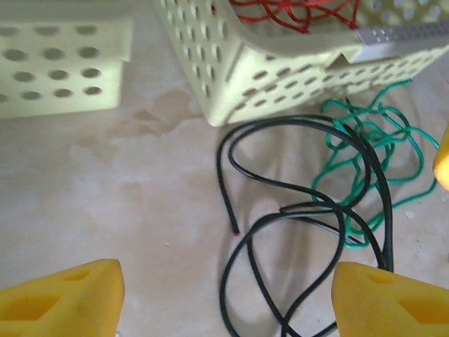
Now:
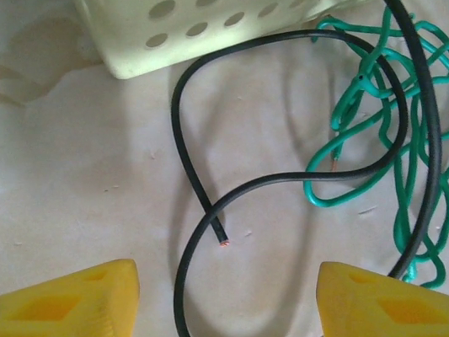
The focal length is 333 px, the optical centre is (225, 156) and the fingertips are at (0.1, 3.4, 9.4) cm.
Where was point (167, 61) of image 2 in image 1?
[239, 118]
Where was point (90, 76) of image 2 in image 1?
[195, 123]
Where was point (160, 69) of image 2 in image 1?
[235, 122]
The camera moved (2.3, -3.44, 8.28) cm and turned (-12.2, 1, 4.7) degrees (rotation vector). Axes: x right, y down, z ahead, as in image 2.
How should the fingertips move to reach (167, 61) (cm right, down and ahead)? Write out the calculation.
Match in image 1: (239, 118)
Lens distortion: small
With the camera's turn undone = (239, 118) rotated by (12.2, -1, -4.7) degrees = (227, 42)
Disparity in x = 227 - 167 = 60 px
Pixels from centre = 227 - 225 = 2 px
Depth = (focal length * move right - pixels from centre * move ahead) / disparity = (333 * 2.3 - 2 * 8.28) / 60 = (765.9 - 16.56) / 60 = 749.34 / 60 = 12.5 cm
Right of the camera = (x - centre x) * depth / focal length = (167 - 225) * 12.5 / 333 = -2.2 cm
Down from the camera = (y - centre y) * depth / focal length = (61 - 156) * 12.5 / 333 = -3.6 cm
From the fingertips = (right, down, depth) - fingertips = (-2.2, -3.6, 12.5) - (0.1, 3.4, 9.4) = (-2.3, -7.0, 3.1) cm
If I closed now, would that point be between the fingertips? no
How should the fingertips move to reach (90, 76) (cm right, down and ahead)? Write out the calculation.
Match in image 1: (195, 123)
Lens distortion: small
With the camera's turn undone = (195, 123) rotated by (12.2, -1, -4.7) degrees = (182, 52)
Disparity in x = 182 - 90 = 92 px
Pixels from centre = 182 - 225 = -43 px
Depth = (focal length * move right - pixels from centre * move ahead) / disparity = (333 * 2.3 - (-43) * 8.28) / 92 = (765.9 - (-356.04)) / 92 = 1121.94 / 92 = 12.2 cm
Right of the camera = (x - centre x) * depth / focal length = (90 - 225) * 12.2 / 333 = -4.9 cm
Down from the camera = (y - centre y) * depth / focal length = (76 - 156) * 12.2 / 333 = -2.9 cm
From the fingertips = (right, down, depth) - fingertips = (-4.9, -2.9, 12.2) - (0.1, 3.4, 9.4) = (-5.0, -6.3, 2.8) cm
If I closed now, would that point be between the fingertips? no
